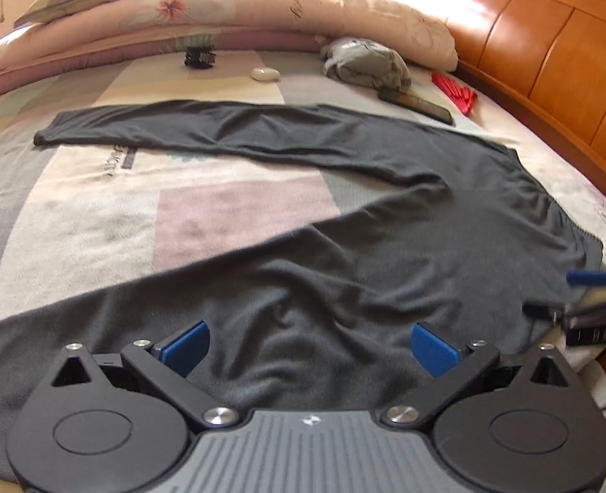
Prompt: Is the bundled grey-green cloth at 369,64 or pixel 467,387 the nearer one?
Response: pixel 467,387

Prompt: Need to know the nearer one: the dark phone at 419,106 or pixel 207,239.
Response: pixel 207,239

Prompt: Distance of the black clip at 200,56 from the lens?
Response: approx. 0.571 metres

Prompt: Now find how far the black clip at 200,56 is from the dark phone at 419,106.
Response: approx. 0.480 metres

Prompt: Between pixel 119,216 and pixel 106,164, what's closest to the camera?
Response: pixel 119,216

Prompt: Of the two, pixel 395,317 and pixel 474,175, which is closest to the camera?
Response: pixel 395,317

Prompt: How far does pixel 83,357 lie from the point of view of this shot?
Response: approx. 0.077 metres

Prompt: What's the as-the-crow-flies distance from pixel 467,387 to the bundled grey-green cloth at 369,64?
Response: approx. 0.652 metres

